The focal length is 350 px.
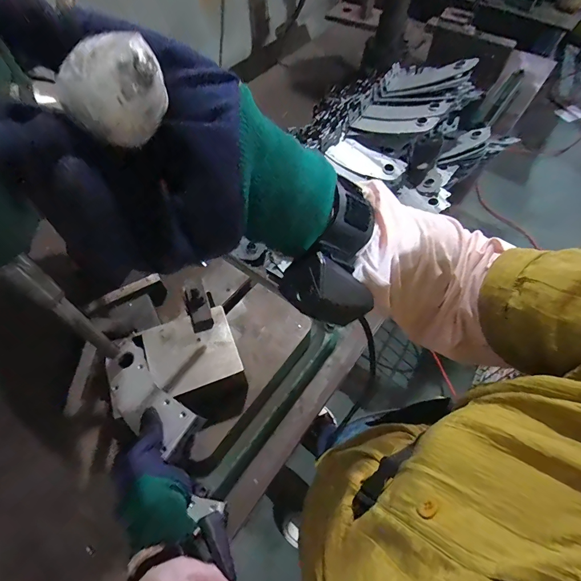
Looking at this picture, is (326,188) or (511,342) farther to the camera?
(511,342)

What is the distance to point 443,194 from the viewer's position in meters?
0.769

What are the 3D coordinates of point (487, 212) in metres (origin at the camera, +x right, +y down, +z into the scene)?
(1.071, -0.424, 1.904)

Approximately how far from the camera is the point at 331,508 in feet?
1.196

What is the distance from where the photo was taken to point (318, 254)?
0.201m

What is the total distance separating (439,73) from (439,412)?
727mm

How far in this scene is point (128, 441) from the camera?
0.435 m

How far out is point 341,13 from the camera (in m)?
1.395

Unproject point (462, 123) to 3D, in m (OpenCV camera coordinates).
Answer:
(0.467, -0.453, 0.948)

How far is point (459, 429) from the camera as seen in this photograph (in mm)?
241

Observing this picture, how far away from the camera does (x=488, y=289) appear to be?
0.886 feet

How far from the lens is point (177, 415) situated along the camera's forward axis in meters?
0.453

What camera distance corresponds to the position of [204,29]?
1.299 metres

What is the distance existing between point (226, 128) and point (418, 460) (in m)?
0.247

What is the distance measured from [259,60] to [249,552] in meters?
2.015

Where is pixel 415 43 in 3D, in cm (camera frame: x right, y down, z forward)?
(42.1, -83.0, 117.5)

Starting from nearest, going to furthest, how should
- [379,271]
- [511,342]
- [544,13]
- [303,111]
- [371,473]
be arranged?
[379,271]
[511,342]
[371,473]
[303,111]
[544,13]

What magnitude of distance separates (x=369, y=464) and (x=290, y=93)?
1.083m

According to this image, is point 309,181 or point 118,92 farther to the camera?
point 309,181

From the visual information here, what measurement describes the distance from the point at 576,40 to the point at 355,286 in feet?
9.142

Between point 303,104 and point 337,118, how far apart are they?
0.349 m

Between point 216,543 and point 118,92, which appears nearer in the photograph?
point 118,92

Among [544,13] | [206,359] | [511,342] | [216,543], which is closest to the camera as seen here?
[511,342]
